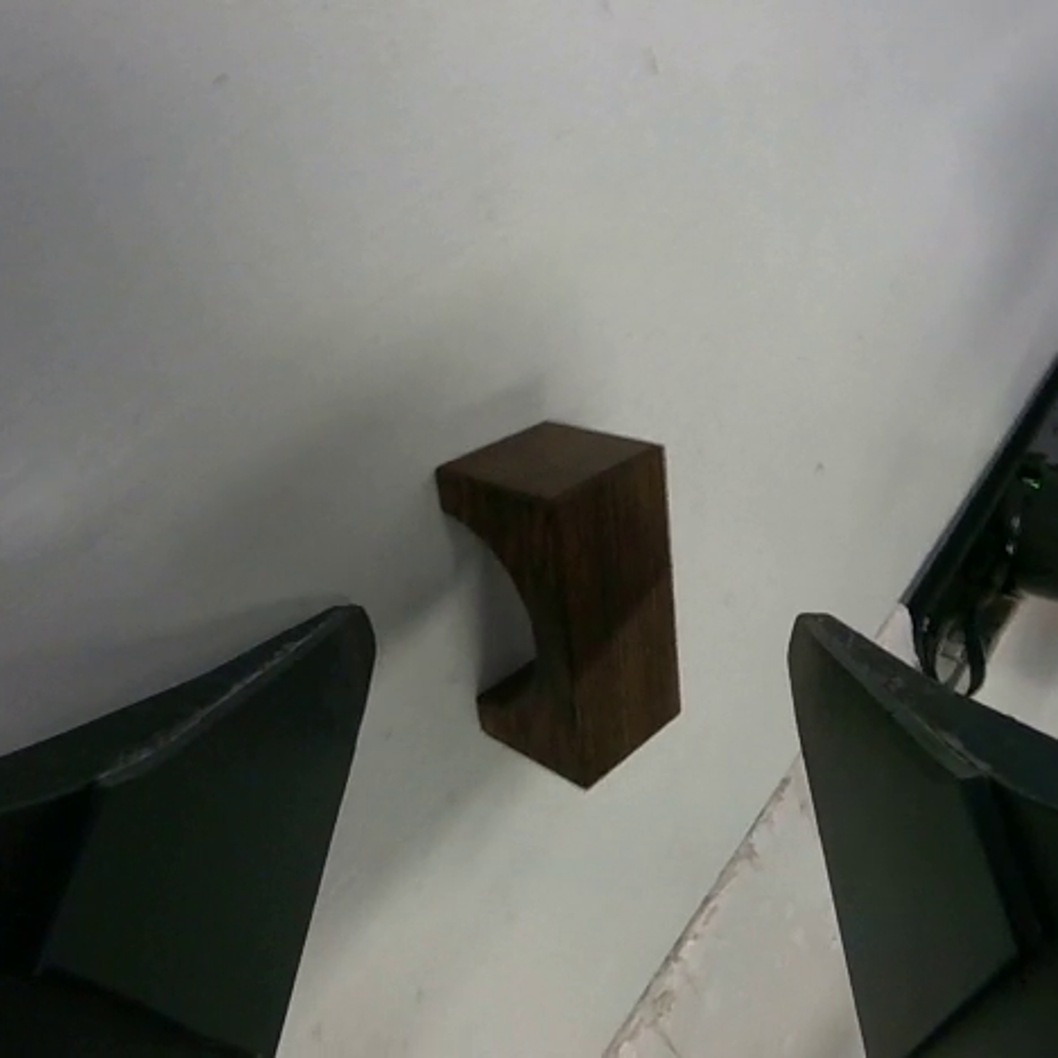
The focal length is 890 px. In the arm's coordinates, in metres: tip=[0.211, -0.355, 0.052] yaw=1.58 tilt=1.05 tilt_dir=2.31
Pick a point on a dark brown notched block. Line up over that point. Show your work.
Dark brown notched block: at (566, 503)
Spot straight below the gripper: (565, 625)
Gap right in the picture ~ -0.001 m
Gap up in the picture ~ 0.022 m
Picture right, in the arm's axes = (cos(yaw), sin(yaw)) = (cos(1.58), sin(1.58)) = (-0.009, 1.000)
Picture up, in the arm's axes = (-sin(yaw), cos(yaw)) = (-1.000, -0.009)
Move = gap right * picture right + gap up * picture up = -0.001 * (-0.009, 1.000) + 0.022 * (-1.000, -0.009) = (-0.022, -0.001) m
Goal = tip + move = (0.211, -0.355) + (-0.022, -0.001) = (0.189, -0.356) m
Distance to move = sqrt((-0.022)**2 + (-0.001)**2) = 0.022 m
Lined up before moving (within 0.02 m)? 0.022 >= 0.02, so no
